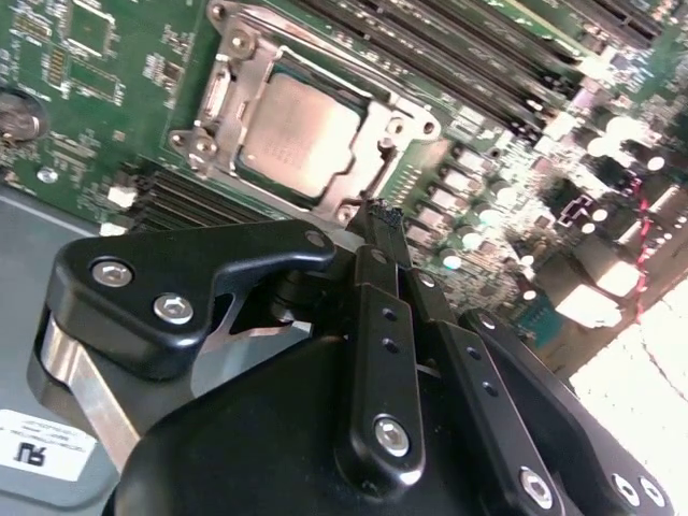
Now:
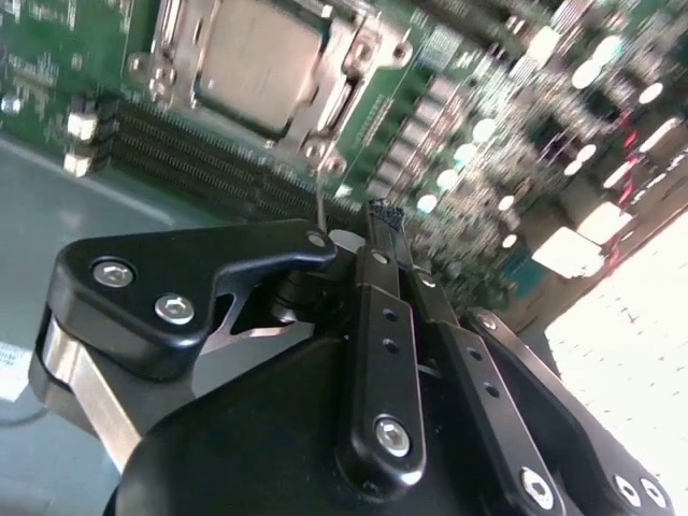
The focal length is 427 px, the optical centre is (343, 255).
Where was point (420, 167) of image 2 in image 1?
[446, 229]
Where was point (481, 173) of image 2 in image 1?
[501, 233]
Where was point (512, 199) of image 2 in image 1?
[532, 257]
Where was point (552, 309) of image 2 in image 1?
[573, 358]
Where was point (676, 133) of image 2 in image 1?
[679, 198]
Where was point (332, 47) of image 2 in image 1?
[369, 123]
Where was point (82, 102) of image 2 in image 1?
[125, 177]
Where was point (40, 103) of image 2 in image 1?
[77, 174]
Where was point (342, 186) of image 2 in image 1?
hidden
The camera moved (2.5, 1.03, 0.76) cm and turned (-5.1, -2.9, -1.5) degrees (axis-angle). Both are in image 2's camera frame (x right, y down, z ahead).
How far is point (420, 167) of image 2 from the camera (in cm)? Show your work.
In image 1: (446, 229)
Lens distortion: small
Corrected for the turn = (446, 229) rotated by (5.1, 2.9, 1.5) degrees = (471, 193)
Parallax in x = 471 - 420 = 51 px
Pixels from centre = 471 - 343 = 128 px
Depth = (focal length * move right - pixels from centre * move ahead) / parallax = (427 * 2.5 - 128 * 0.76) / 51 = (1067.5 - 97.28) / 51 = 970.22 / 51 = 19.0 cm
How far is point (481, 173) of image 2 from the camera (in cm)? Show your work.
In image 1: (501, 233)
Lens distortion: small
Corrected for the turn = (501, 233) rotated by (5.1, 2.9, 1.5) degrees = (529, 198)
Parallax in x = 529 - 481 = 48 px
Pixels from centre = 529 - 343 = 186 px
Depth = (focal length * move right - pixels from centre * move ahead) / parallax = (427 * 2.5 - 186 * 0.76) / 48 = (1067.5 - 141.36) / 48 = 926.14 / 48 = 19.3 cm
